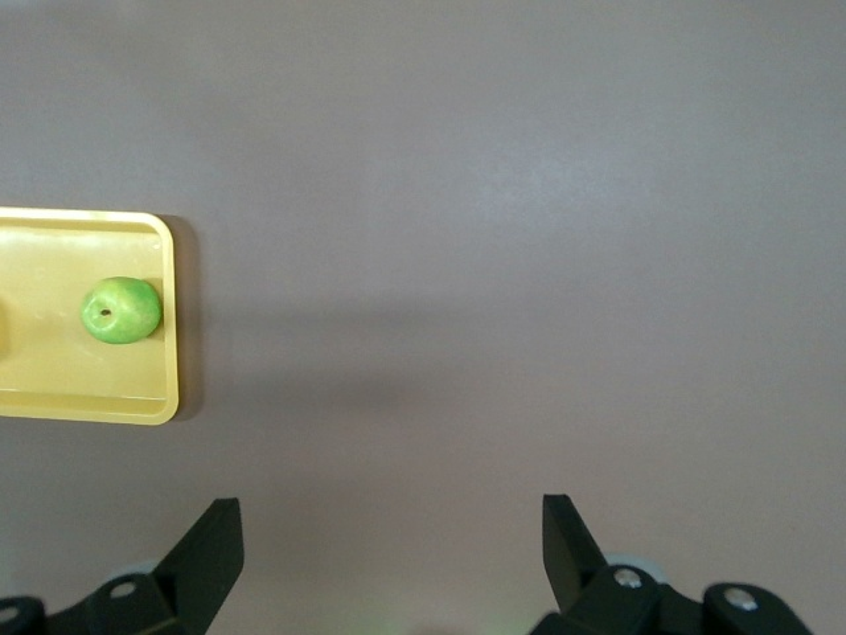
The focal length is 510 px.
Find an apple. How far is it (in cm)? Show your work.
Position in the image: (122, 310)
Edges: (121, 277), (121, 343)
Size in pixels = 343 - 277 = 66 px
Real size ≈ 7.6 cm
Distance = focal length · real size / size in pixels = 510 · 7.6 / 66 = 58.7 cm
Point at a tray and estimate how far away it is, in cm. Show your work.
Position in the image: (60, 373)
Edges: (89, 212), (89, 420)
Size in pixels = 420 - 212 = 208 px
Real size ≈ 25.7 cm
Distance = focal length · real size / size in pixels = 510 · 25.7 / 208 = 63.0 cm
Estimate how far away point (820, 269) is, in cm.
58.4
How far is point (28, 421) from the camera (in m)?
0.683
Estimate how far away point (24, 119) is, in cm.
62.1
